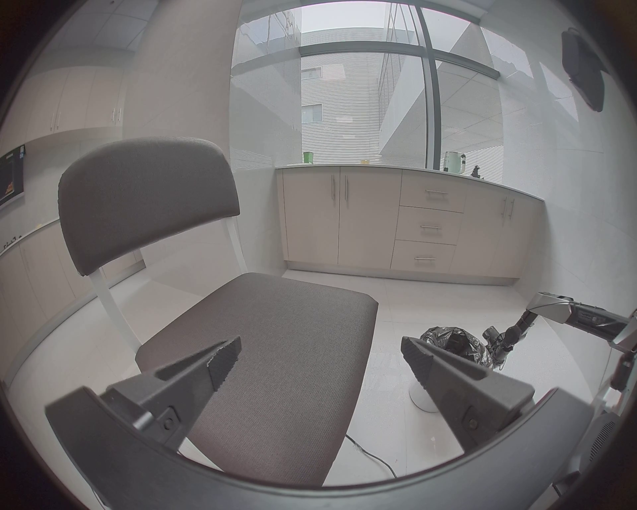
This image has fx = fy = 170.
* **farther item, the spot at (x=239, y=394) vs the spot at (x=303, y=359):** spot at (x=303, y=359)
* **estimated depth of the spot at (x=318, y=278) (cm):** 129
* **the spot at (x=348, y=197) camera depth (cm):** 103
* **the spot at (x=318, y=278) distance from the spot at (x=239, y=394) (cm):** 112
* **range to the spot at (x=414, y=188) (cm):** 91
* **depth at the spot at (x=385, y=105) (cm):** 127
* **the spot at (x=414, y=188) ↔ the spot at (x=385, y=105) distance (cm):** 110
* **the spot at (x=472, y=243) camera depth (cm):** 94
